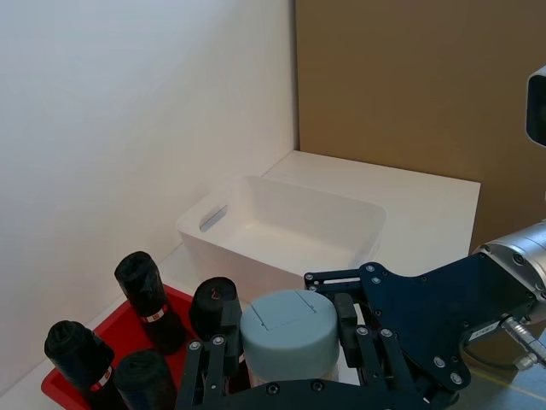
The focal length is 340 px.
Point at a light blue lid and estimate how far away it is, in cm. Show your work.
Pixel: (288, 328)
Edges: (242, 340), (336, 333)
Size in the image = √((336 − 242)² + (340 − 333)²) = 94 px
Real size ≈ 4.6 cm
Depth = focal length × real size / size in the image = 340 × 4.6 / 94 = 16.6 cm
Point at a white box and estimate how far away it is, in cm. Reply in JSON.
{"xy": [246, 256], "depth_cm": 45.5}
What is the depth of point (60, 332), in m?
0.317
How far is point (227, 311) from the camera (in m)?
0.175
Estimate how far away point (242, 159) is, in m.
0.796
